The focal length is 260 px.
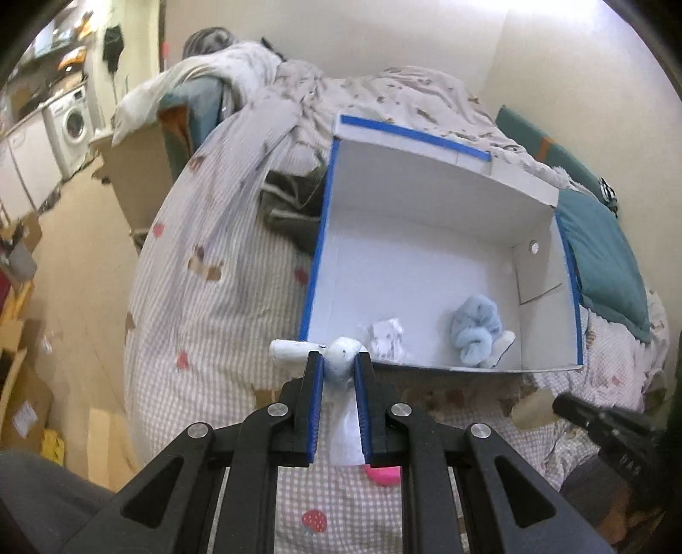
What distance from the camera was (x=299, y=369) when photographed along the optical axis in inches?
5.22

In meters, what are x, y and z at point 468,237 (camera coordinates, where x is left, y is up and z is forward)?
(-0.209, 0.084, 0.379)

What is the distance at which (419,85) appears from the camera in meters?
0.933

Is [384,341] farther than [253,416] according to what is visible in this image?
Yes

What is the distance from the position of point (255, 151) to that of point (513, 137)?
4.697ft

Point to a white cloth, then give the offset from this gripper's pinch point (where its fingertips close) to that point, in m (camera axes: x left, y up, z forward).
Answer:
(341, 362), offset (-0.002, 0.001, -0.012)

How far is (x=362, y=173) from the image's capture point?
299mm

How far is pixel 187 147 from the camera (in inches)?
15.00

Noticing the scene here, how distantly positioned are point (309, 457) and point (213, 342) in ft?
0.812

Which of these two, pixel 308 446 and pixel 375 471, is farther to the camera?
pixel 375 471

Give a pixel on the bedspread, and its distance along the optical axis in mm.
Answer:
(204, 323), 279 mm

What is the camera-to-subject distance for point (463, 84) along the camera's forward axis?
948mm

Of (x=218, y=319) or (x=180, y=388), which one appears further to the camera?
(x=218, y=319)

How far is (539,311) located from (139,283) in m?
0.576

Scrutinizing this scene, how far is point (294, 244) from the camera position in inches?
14.85

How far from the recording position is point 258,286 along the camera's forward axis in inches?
13.12

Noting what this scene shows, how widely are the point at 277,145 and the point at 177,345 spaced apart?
481 mm

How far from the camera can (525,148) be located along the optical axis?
0.993m

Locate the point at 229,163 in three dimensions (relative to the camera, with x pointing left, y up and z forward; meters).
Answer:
(0.189, 0.221, 0.393)
